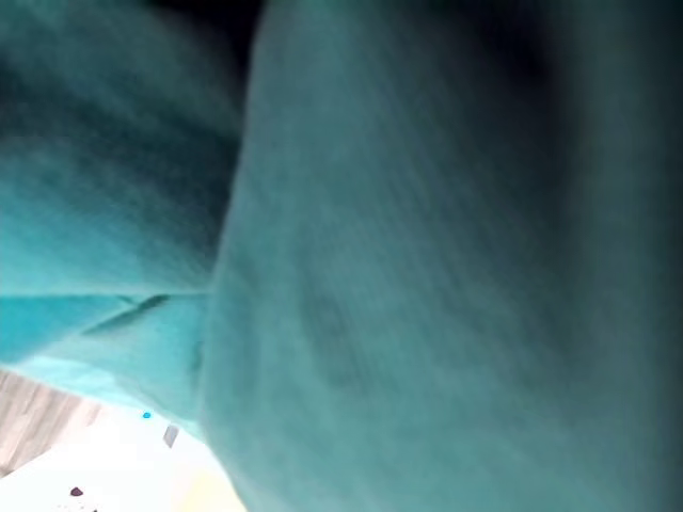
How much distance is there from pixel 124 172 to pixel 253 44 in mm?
39

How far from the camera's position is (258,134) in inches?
2.63

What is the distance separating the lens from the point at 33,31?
2.34 inches

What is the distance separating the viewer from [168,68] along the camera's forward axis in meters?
0.067

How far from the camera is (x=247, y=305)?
7.3cm

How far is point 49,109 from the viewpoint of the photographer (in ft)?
0.210

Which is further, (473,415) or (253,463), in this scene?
(253,463)

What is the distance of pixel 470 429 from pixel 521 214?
0.040 m

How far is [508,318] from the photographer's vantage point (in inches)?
2.09

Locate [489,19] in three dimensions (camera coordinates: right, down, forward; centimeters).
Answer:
(2.2, -3.9, 5.0)

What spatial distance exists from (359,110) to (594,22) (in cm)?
3.7

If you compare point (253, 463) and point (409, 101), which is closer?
point (409, 101)

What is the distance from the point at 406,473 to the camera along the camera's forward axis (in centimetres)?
6.5

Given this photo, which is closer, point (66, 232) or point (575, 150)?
point (575, 150)

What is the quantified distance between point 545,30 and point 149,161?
0.078 m

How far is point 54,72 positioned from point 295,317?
68 millimetres

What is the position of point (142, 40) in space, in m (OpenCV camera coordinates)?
(-0.041, -0.046, 0.064)

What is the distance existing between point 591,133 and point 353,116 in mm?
36

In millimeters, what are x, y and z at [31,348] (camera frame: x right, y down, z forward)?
(-75, 19, 76)

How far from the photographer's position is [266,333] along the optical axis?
0.233 feet

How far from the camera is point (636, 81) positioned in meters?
0.044
